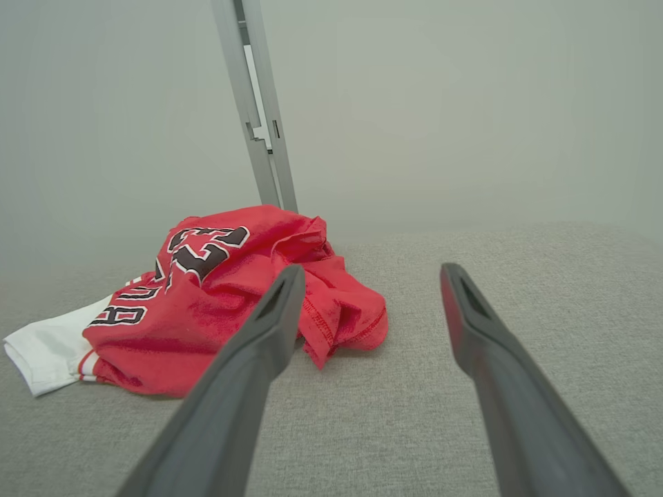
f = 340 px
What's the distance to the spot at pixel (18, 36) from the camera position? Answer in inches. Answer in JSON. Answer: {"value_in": 25.9}
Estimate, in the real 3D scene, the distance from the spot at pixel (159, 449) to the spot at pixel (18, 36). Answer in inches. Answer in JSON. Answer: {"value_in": 36.8}
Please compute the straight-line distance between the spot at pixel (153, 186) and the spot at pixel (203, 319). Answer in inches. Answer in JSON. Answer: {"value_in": 24.3}
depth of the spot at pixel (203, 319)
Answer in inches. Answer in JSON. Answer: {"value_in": 10.3}
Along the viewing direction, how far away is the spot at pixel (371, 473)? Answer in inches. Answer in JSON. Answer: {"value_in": 7.6}
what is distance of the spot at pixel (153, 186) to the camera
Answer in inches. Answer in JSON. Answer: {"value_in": 30.4}
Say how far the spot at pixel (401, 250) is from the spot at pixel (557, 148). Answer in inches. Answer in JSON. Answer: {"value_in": 19.3}
